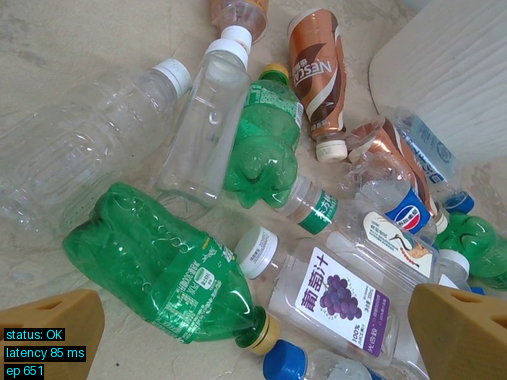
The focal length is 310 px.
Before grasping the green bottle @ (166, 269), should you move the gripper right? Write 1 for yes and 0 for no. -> 0
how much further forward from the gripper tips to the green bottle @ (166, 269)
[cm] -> 8.3 centimetres.
